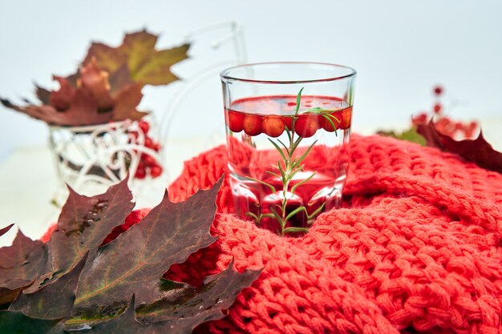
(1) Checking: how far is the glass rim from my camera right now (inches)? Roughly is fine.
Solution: roughly 17 inches
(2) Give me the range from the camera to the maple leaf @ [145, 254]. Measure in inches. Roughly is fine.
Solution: roughly 16 inches
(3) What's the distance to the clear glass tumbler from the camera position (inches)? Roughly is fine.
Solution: roughly 17 inches
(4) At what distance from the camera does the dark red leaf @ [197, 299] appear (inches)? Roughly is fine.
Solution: roughly 15 inches
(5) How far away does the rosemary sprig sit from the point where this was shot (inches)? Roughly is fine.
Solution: roughly 17 inches
